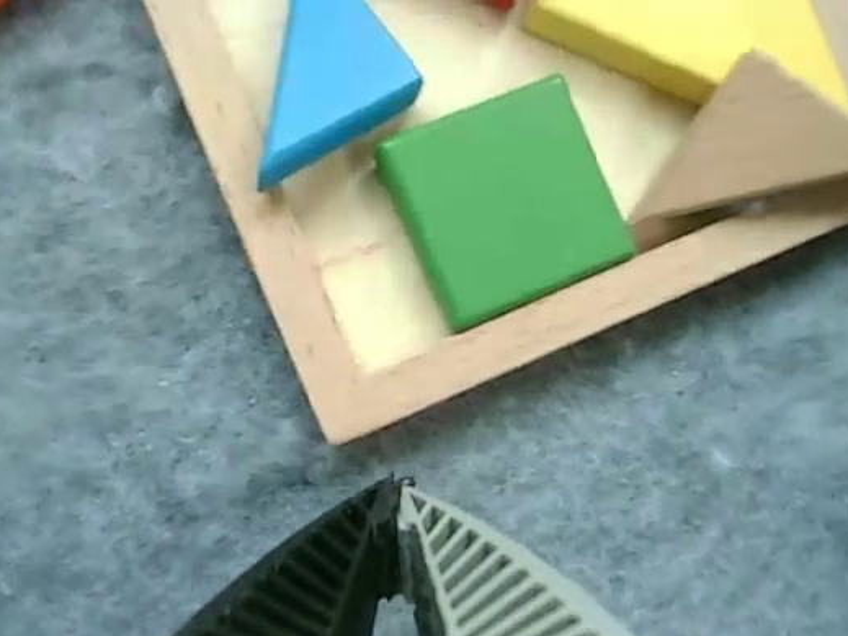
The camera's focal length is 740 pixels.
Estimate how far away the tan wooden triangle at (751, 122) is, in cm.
12.7
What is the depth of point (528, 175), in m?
0.125
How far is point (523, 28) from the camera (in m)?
0.134
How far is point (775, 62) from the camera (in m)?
0.123
